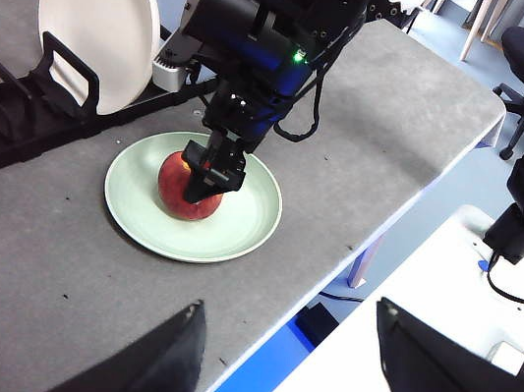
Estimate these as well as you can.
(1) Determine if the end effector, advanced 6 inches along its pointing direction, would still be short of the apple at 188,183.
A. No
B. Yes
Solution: B
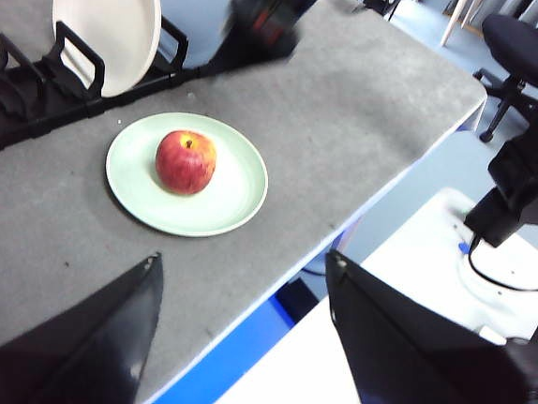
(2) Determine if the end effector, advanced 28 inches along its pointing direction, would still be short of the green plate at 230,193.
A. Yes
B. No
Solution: B
